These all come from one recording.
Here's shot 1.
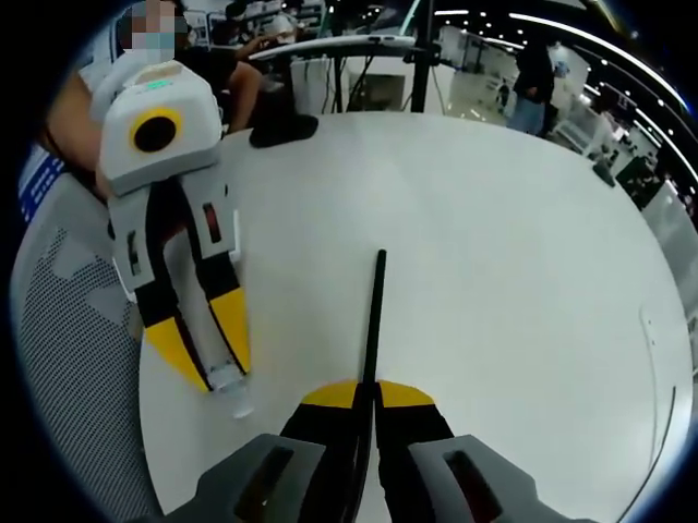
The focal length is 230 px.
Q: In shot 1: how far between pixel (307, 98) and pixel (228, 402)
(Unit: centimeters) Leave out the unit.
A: 161.9
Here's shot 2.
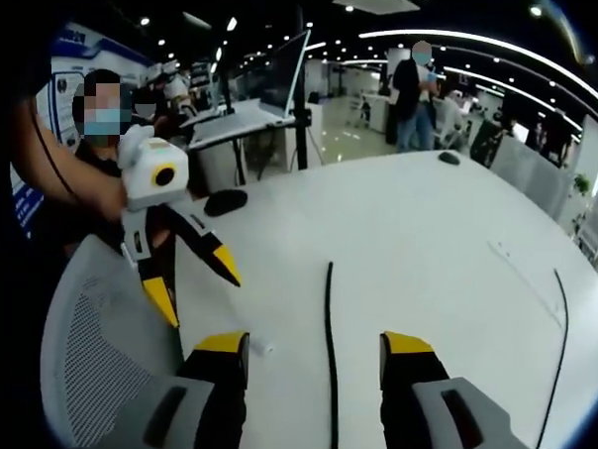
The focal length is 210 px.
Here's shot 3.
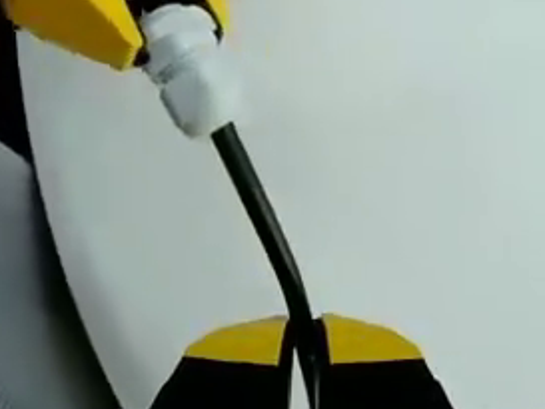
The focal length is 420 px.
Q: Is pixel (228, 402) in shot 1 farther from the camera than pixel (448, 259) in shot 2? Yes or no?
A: No.
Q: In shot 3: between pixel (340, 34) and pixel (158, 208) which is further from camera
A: pixel (340, 34)
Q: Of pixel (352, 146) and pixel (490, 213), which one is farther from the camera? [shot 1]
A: pixel (352, 146)
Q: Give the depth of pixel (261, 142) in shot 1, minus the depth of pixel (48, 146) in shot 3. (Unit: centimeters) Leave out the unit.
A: -8.4
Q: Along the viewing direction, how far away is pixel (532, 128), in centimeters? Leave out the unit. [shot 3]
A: 37.3
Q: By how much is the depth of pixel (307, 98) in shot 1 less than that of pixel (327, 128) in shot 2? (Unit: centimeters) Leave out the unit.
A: 250.7
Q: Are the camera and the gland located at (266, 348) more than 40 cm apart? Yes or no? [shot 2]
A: No.
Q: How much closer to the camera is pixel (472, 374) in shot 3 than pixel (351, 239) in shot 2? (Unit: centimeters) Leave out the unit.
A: 11.2
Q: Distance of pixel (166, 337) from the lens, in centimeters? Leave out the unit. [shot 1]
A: 8.7
